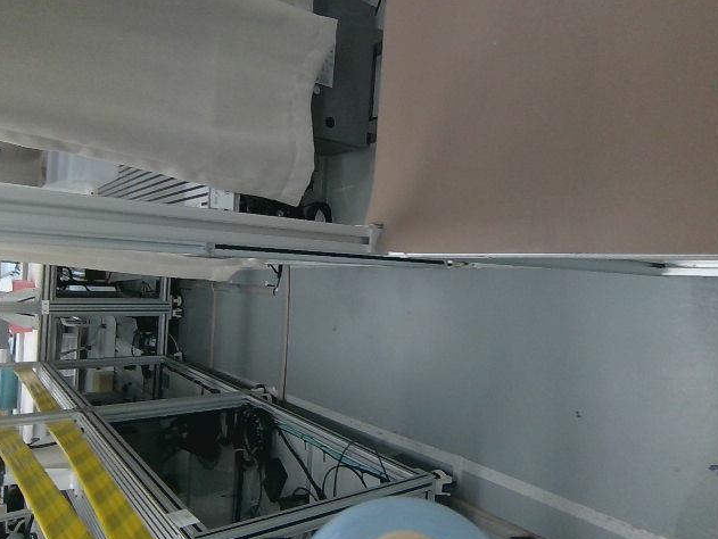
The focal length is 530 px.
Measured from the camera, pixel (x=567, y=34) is 443 mm away.
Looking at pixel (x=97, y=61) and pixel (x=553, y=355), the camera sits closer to pixel (x=97, y=61).
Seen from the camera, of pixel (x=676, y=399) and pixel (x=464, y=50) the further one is pixel (x=676, y=399).
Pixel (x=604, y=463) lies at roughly 1255 mm from the camera.
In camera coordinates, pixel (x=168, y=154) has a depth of 1042 mm.
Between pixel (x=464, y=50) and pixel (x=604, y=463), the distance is 1105 mm.
